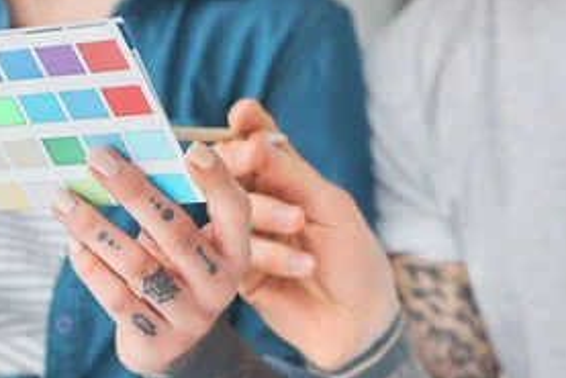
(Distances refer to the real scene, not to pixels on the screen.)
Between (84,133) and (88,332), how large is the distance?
279 millimetres

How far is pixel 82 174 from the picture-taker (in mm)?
764

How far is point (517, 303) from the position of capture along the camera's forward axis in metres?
0.96

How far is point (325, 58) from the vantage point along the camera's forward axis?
1.03 metres

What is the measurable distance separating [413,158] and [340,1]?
17 centimetres

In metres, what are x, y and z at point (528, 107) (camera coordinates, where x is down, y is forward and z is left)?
(-0.06, 0.97, -0.19)

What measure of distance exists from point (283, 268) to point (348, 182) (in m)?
0.17

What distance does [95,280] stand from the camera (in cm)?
77

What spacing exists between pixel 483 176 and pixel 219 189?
1.08 ft

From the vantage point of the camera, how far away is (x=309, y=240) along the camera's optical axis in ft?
2.85

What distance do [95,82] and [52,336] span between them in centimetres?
32

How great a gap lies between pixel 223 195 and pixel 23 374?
1.17 ft

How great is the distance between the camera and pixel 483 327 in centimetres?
99

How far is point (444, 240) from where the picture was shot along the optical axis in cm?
100

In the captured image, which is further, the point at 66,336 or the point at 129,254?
the point at 66,336

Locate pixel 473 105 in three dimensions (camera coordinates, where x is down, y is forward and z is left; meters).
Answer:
(-0.07, 0.99, -0.16)

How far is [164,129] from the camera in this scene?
0.71m

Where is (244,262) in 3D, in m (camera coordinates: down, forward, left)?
(0.05, 0.78, 0.02)

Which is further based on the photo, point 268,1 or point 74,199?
point 268,1

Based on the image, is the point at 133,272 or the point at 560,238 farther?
the point at 560,238

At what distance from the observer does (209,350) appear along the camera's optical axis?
2.96 feet
